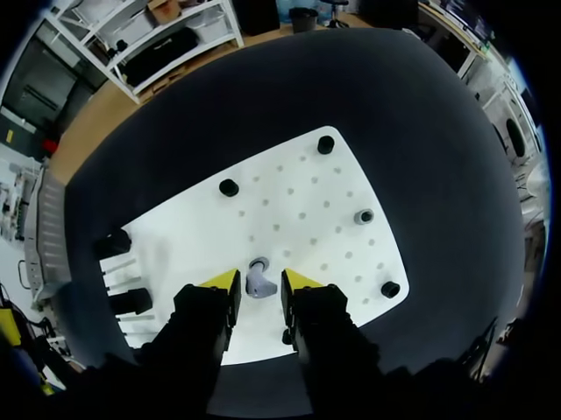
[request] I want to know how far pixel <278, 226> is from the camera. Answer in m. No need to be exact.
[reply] About 0.13 m.
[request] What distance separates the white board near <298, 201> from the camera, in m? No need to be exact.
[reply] About 0.13 m.
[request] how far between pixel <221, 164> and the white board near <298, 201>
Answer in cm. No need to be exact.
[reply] About 7 cm.
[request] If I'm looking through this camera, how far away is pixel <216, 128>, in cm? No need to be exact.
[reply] About 16 cm.
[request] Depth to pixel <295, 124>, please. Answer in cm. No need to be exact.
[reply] About 15 cm.
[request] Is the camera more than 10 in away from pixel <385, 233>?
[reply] No.
